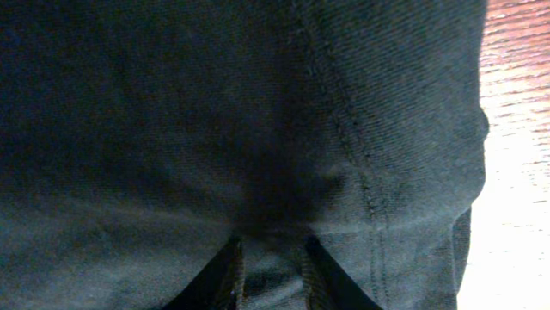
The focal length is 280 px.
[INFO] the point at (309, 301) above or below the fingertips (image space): below
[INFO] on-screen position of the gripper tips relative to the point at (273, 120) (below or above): below
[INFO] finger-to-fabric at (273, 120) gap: 1.8 in
